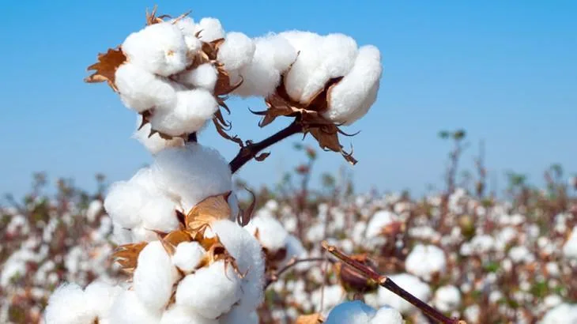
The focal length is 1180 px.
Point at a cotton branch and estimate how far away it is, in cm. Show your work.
Location: (262, 145)
Edge pixels: (228, 164), (299, 124)
Apparent size = √((299 − 228)² + (164 − 124)²) = 81 px
True size ≈ 5.1 cm
Depth = focal length × true size ÷ apparent size = 1180 × 5.1 ÷ 81 = 74.3 cm
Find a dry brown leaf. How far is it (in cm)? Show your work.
Location: (208, 212)
Edge pixels: (186, 227), (230, 194)
Apparent size = √((230 − 186)² + (227 − 194)²) = 55 px
True size ≈ 3.1 cm
Depth = focal length × true size ÷ apparent size = 1180 × 3.1 ÷ 55 = 66.5 cm
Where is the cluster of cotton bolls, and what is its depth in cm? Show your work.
Location: (237, 68)
Edge pixels: (109, 80), (382, 68)
Apparent size = √((382 − 109)² + (80 − 68)²) = 273 px
True size ≈ 15.9 cm
Depth = focal length × true size ÷ apparent size = 1180 × 15.9 ÷ 273 = 68.7 cm
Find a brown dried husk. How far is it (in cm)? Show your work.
Location: (307, 116)
Edge pixels: (270, 95), (356, 161)
Apparent size = √((356 − 270)² + (161 − 95)²) = 108 px
True size ≈ 6.9 cm
Depth = focal length × true size ÷ apparent size = 1180 × 6.9 ÷ 108 = 75.4 cm
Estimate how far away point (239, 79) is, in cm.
70.5
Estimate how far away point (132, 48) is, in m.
0.66
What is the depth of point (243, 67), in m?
0.70
